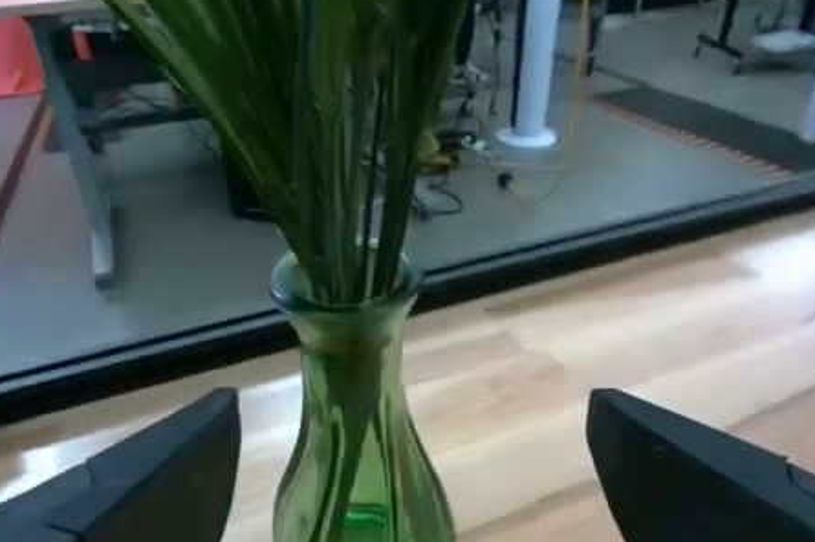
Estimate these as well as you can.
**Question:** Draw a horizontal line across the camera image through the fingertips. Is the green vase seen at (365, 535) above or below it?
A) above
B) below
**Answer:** B

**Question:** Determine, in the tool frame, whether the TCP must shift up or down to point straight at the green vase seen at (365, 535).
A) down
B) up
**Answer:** A

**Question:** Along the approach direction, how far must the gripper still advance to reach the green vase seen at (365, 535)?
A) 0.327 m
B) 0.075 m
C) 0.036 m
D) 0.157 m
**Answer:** C

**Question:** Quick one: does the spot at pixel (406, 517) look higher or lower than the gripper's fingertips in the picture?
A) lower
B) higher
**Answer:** A

